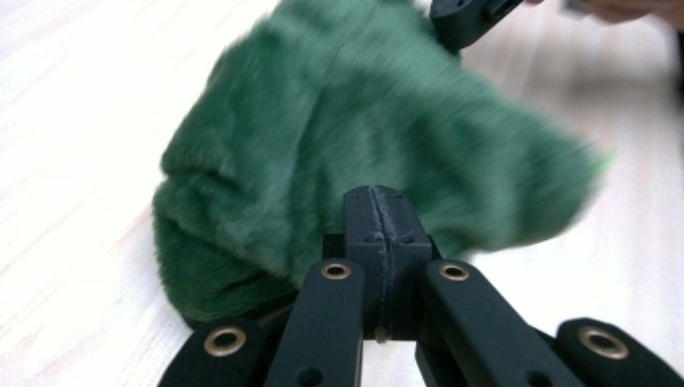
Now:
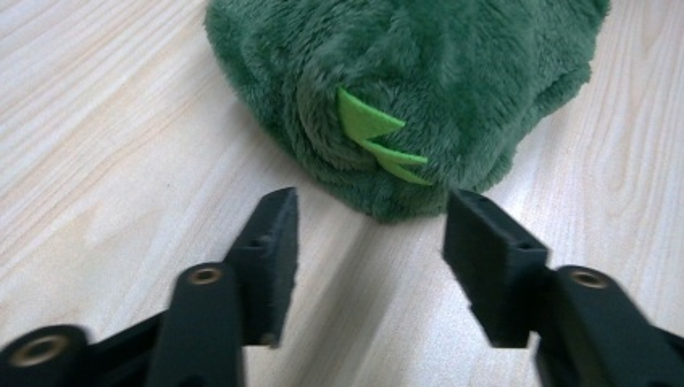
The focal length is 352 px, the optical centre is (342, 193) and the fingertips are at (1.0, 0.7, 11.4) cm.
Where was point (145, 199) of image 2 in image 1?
[93, 318]
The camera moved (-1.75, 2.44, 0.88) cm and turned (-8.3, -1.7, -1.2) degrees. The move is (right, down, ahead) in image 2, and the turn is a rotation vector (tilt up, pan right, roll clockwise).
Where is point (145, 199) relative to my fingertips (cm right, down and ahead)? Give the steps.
In image 1: (93, 318)
Lens distortion: small
With the camera's turn undone = (93, 318) rotated by (8.3, 1.7, 1.2) degrees = (115, 256)
Disparity in y = 256 - 199 = 57 px
Pixels from centre = 256 - 193 = 63 px
Depth = (focal length × move down - pixels from centre × move ahead) / disparity = (352 × 2.44 - 63 × 0.88) / 57 = (858.88 - 55.44) / 57 = 803.44 / 57 = 14.1 cm
Right of the camera = (x - centre x) × depth / focal length = (145 - 342) × 14.1 / 352 = -7.9 cm
Down from the camera = (y - centre y) × depth / focal length = (199 - 193) × 14.1 / 352 = 0.2 cm
From the fingertips = (right, down, depth) - fingertips = (-7.9, 0.2, 14.1) - (1.0, 0.7, 11.4) = (-8.9, -0.5, 2.7) cm
Between the fingers? no
